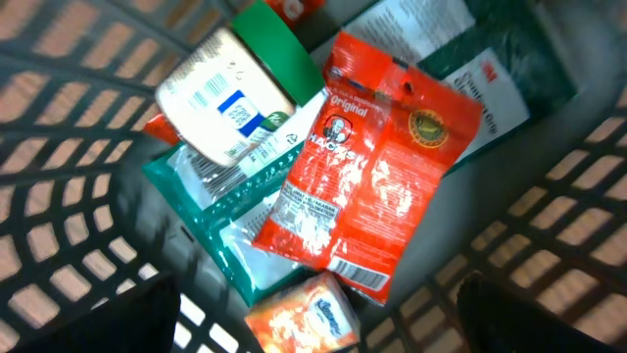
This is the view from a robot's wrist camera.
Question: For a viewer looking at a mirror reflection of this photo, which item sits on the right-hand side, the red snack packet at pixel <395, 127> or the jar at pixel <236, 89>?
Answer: the jar

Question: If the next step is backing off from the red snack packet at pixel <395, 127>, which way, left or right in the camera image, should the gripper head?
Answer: left

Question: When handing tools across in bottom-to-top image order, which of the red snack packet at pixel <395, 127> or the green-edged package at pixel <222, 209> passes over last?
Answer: the red snack packet

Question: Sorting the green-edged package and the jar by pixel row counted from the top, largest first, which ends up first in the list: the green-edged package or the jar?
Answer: the green-edged package

